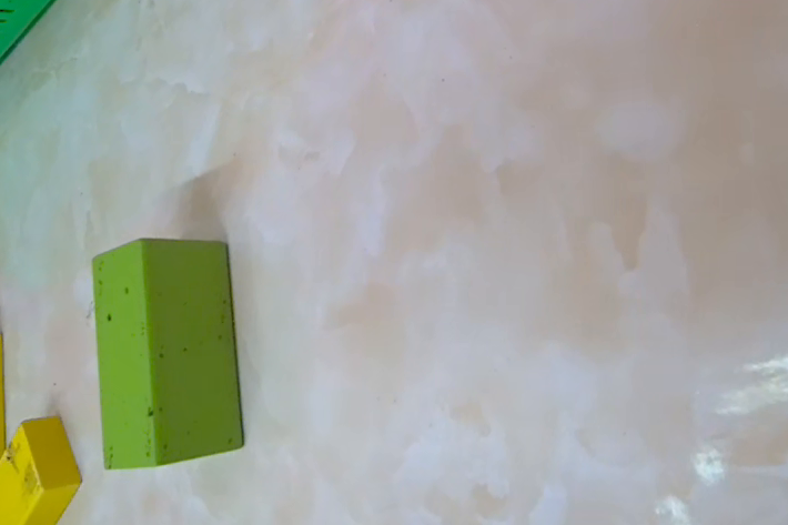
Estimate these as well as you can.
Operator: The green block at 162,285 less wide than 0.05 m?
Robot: yes
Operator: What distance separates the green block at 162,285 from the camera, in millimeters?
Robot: about 219 mm
